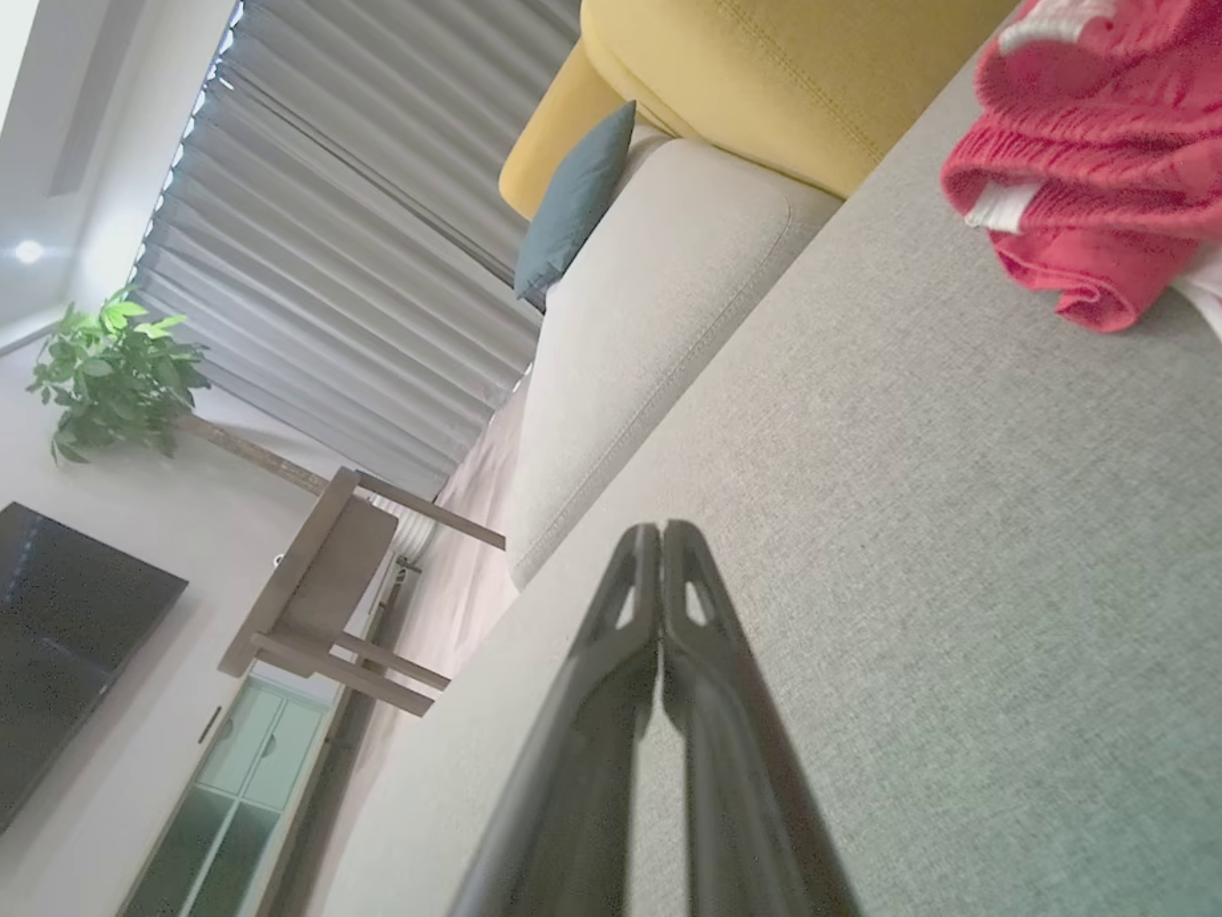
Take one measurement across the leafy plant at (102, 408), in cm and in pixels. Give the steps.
Actual span: about 73.7 cm
Endpoints: (74, 461), (150, 322)
Span in the image = sqrt((150 - 74)^2 + (461 - 322)^2) = 158 px
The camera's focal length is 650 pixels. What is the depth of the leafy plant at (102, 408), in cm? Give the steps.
Distance = focal length * actual span / span in the image = 650 * 73.7 / 158 = 303.2 cm
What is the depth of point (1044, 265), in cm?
19.8
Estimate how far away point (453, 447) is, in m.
4.24
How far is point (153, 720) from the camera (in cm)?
238.5
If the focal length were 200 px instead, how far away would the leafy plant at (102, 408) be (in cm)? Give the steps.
Distance = focal length * actual span / span in the image = 200 * 73.7 / 158 = 93.3 cm
